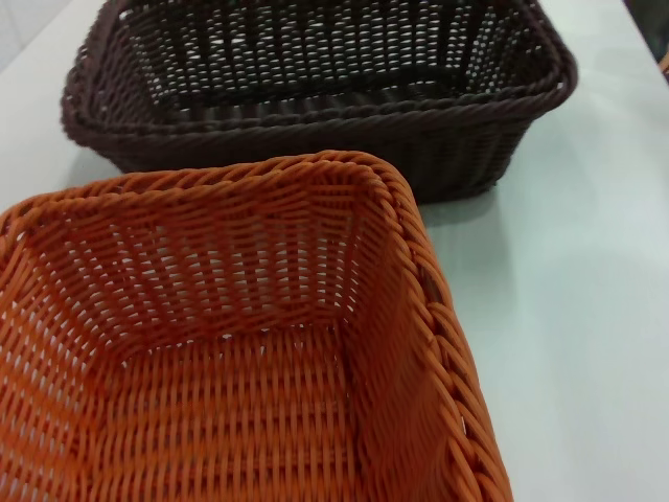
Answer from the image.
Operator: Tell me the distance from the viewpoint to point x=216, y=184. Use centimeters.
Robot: 28.8
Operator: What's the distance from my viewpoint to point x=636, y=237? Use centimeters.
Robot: 40.0
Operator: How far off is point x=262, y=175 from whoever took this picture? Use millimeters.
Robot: 292
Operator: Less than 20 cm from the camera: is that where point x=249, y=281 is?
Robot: nope
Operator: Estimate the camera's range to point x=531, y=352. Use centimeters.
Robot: 33.9
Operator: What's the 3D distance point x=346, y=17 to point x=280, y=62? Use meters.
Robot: 0.059
